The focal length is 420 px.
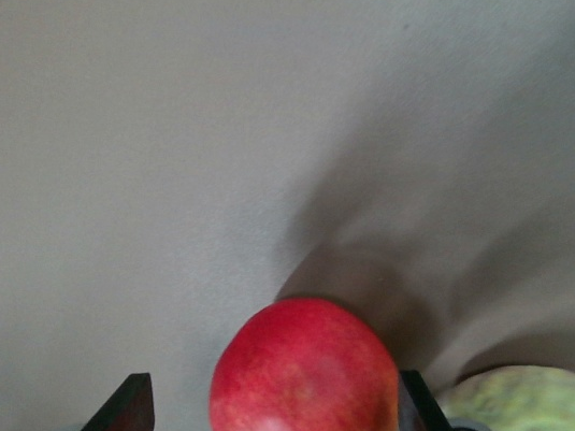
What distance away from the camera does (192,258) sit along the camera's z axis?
21.3 centimetres

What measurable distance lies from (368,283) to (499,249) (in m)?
0.06

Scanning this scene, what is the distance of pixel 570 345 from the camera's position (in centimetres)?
16.4

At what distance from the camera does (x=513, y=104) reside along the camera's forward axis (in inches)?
5.91

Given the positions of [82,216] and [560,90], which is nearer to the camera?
[560,90]

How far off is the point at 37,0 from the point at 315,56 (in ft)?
0.46

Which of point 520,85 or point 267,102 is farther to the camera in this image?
point 267,102

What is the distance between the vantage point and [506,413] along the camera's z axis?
0.15m

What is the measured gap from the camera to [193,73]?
0.614 ft

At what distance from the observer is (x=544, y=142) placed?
0.15m

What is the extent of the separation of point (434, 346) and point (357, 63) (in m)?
0.13

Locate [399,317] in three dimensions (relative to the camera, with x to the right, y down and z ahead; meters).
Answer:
(0.051, 0.046, 0.185)

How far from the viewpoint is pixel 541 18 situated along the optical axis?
141 mm

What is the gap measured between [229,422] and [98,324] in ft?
0.44

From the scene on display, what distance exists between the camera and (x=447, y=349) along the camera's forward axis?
0.18 m

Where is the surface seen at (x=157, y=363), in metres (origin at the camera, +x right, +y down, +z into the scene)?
(-0.075, 0.085, 0.239)

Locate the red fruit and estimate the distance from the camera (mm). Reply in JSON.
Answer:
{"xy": [303, 393], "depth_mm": 140}

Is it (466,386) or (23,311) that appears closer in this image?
(466,386)
